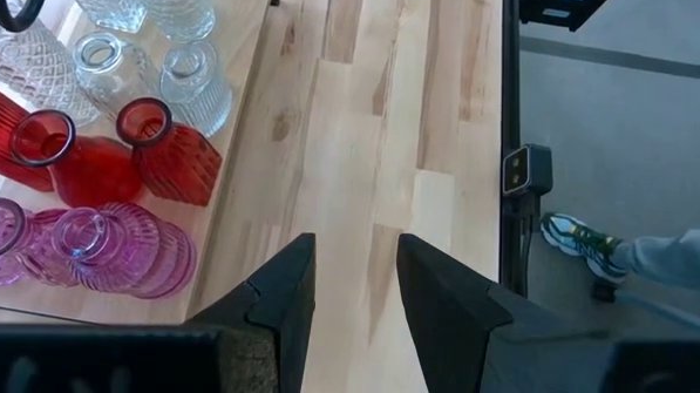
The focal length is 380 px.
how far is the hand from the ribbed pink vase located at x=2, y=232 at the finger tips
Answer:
approx 9.3 in
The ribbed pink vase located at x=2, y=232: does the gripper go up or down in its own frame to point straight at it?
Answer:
down
